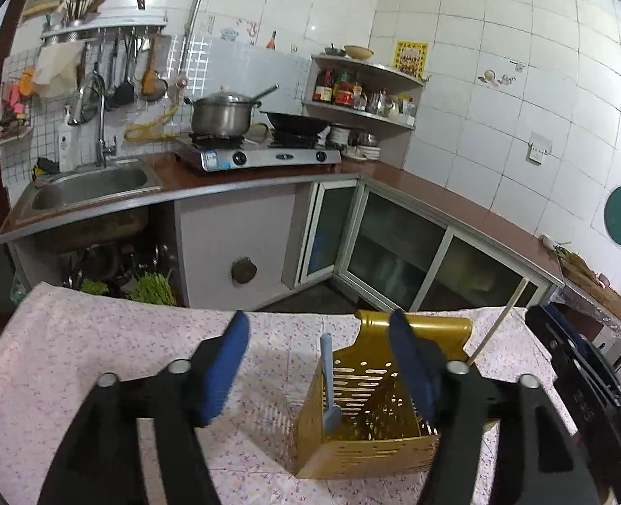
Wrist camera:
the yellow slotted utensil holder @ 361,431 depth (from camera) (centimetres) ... 25.2
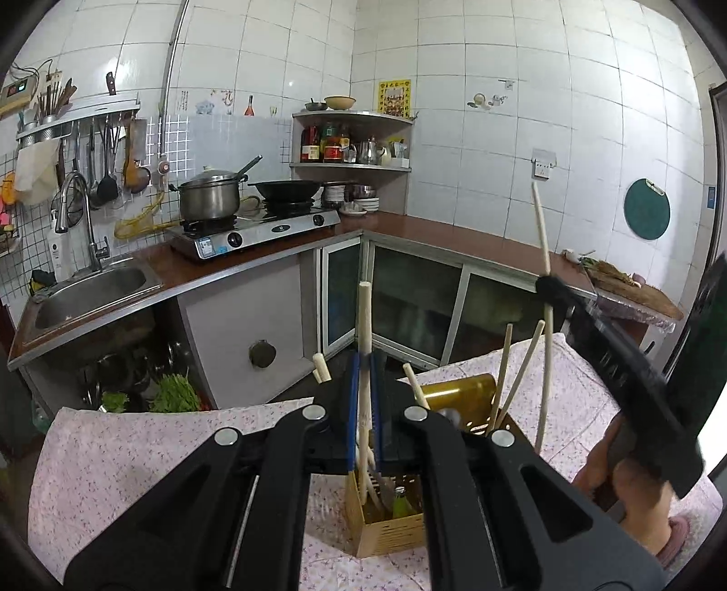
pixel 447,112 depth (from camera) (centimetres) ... 142.7
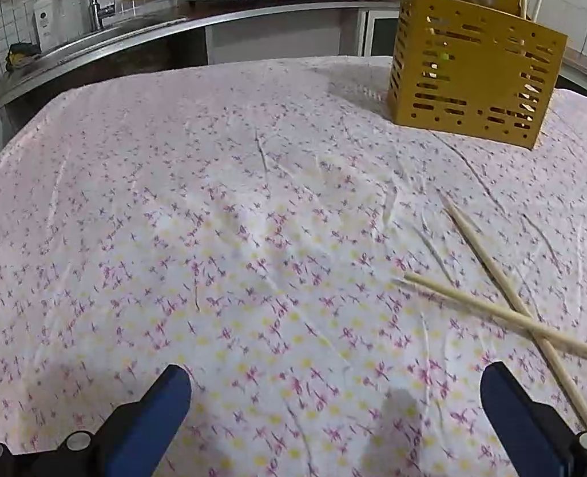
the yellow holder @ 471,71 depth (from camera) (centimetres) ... 26.2
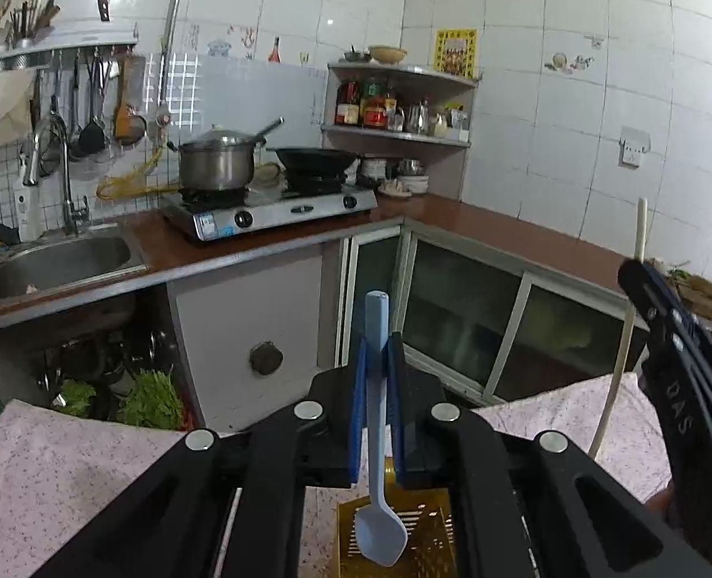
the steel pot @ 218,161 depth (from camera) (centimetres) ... 91.8
